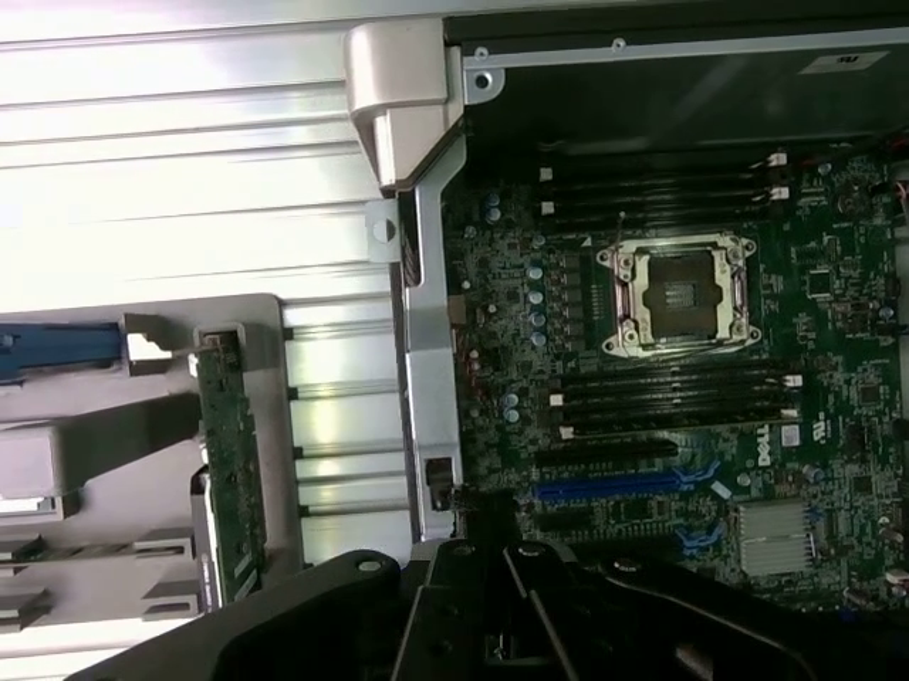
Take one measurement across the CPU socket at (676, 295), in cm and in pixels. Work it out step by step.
Actual size ≈ 8.3 cm
Edges: (615, 299), (745, 291)
Size in the image = √((745 - 615)² + (299 - 291)²) = 130 px
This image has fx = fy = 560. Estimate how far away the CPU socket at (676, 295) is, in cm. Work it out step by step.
Depth = focal length × actual size / size in the image = 560 × 8.3 / 130 = 35.8 cm
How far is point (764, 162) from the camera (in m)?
0.339
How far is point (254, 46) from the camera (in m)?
0.361
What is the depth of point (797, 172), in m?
0.348
